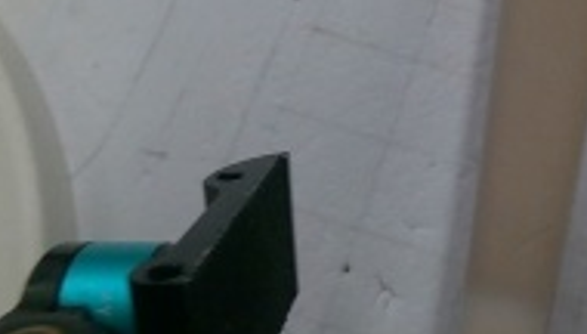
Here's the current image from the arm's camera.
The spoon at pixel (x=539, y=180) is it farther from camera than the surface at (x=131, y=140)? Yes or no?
no
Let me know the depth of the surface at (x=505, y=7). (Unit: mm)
132 millimetres
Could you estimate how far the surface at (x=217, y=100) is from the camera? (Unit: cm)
15.0 centimetres
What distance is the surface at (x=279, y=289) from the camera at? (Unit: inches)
3.9 inches
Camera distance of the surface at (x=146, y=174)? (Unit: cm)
14.8 centimetres
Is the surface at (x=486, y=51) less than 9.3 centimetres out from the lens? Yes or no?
no
